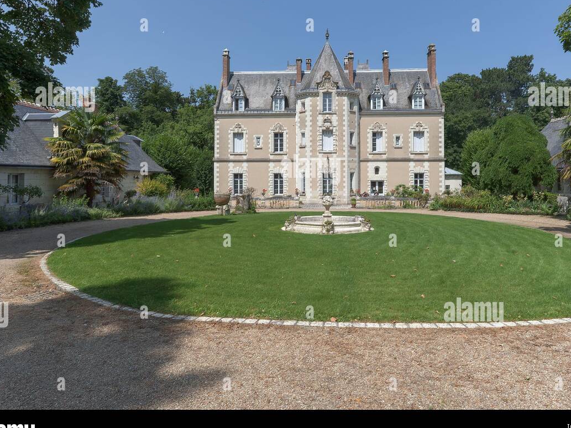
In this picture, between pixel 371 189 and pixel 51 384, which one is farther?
pixel 371 189

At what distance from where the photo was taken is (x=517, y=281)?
22.5ft

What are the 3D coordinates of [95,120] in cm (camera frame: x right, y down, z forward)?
(-1076, -539, 2105)

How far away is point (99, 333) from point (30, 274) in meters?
4.56

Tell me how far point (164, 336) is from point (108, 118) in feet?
68.1

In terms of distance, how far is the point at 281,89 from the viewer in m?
34.1

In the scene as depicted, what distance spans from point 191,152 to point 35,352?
30.9 metres

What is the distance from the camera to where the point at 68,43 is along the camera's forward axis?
545 inches

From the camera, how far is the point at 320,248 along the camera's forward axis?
1034 centimetres

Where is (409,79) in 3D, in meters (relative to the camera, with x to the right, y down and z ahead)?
(12.22, -13.19, 33.68)

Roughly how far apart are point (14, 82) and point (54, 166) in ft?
15.5

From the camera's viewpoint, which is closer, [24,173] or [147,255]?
[147,255]

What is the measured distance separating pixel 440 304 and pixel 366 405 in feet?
10.2

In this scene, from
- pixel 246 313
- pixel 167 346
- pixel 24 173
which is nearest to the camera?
pixel 167 346

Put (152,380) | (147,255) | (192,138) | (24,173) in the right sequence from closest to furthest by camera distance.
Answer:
(152,380)
(147,255)
(24,173)
(192,138)

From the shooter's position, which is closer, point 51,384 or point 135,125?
point 51,384

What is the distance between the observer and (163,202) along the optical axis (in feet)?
79.0

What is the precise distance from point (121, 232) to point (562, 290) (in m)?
13.9

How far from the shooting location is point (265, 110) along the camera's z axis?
34.3 meters

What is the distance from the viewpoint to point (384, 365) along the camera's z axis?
13.0 ft

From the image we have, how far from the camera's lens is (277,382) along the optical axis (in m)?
3.70

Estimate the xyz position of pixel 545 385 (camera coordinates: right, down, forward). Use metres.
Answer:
(2.57, 1.69, 3.45)

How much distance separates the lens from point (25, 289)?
7.40 metres
